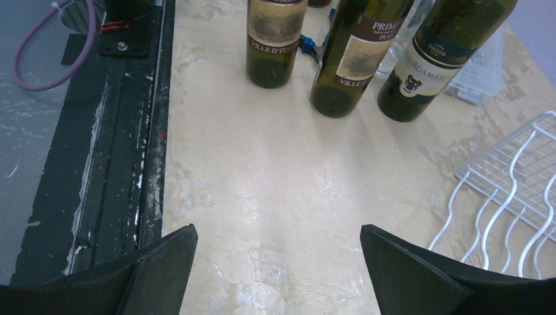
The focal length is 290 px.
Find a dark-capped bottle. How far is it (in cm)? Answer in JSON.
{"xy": [369, 19], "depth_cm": 28.9}
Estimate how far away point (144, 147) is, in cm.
37.3
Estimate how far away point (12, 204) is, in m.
0.312
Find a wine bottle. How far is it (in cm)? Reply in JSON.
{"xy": [462, 22], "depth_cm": 30.3}
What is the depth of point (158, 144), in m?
0.379
